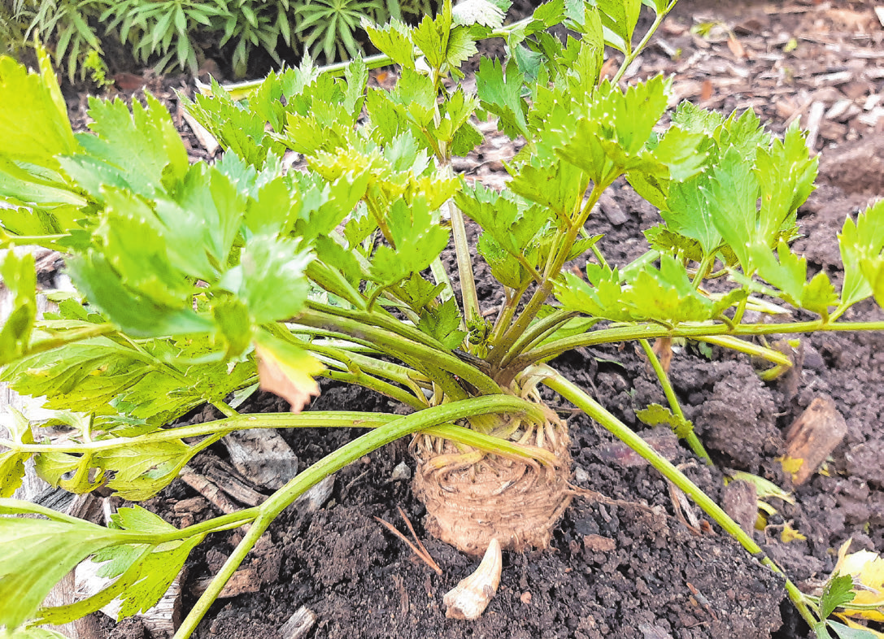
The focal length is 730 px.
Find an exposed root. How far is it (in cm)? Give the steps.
Pixel: (495, 493)
Edge pixels: (423, 501), (568, 484)
Size in the image = √((568 - 423)² + (501 - 484)²) = 146 px
Real size ≈ 7.7 cm
Depth = focal length × real size / size in the image = 730 × 7.7 / 146 = 38.5 cm
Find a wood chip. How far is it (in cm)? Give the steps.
Pixel: (813, 438)
Edge pixels: (792, 482), (832, 402)
Size in the image = √((832 - 792)² + (482 - 402)²) = 89 px
Real size ≈ 5.9 cm
Depth = focal length × real size / size in the image = 730 × 5.9 / 89 = 48.4 cm
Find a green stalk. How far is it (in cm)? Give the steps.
Pixel: (672, 477)
Edge pixels: (540, 366), (816, 620)
Size in the image = √((816 - 540)² + (620 - 366)²) = 375 px
Real size ≈ 19.2 cm
Depth = focal length × real size / size in the image = 730 × 19.2 / 375 = 37.4 cm
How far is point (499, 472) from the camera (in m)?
0.376
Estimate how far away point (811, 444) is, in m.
0.481
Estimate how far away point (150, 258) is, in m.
0.218
